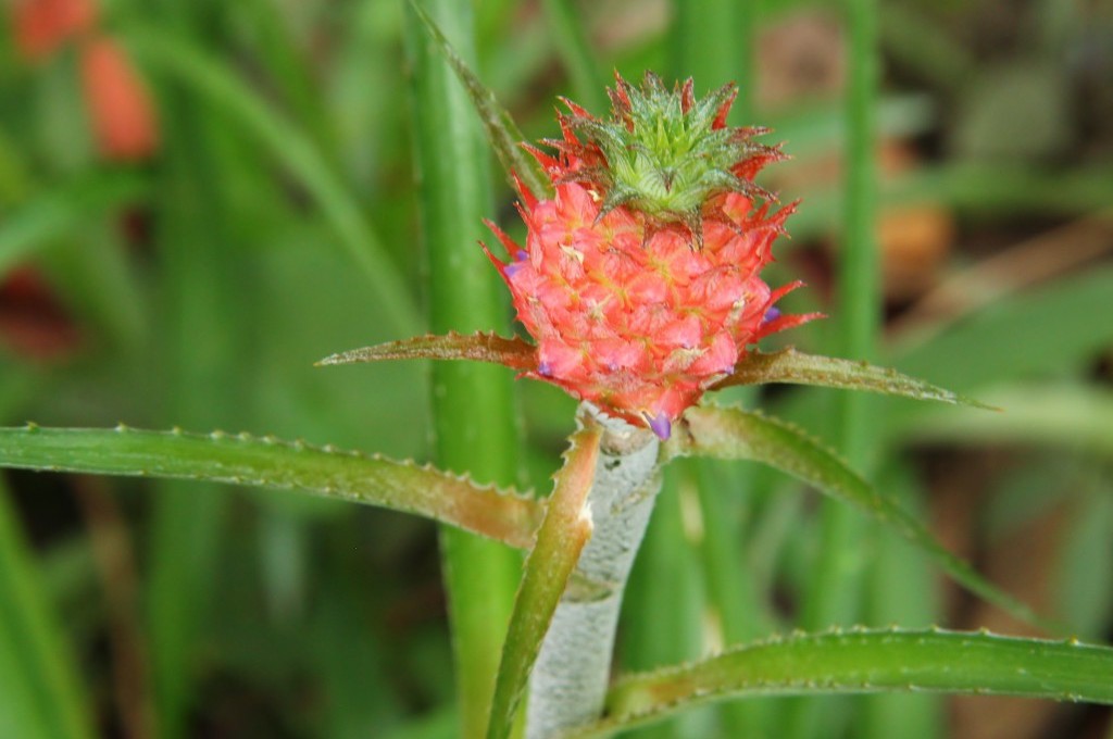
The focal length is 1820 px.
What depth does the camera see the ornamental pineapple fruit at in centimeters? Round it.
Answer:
38 centimetres.
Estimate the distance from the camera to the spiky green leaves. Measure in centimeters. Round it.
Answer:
38 centimetres.
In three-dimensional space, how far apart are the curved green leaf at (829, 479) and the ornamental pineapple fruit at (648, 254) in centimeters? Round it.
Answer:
8 centimetres.
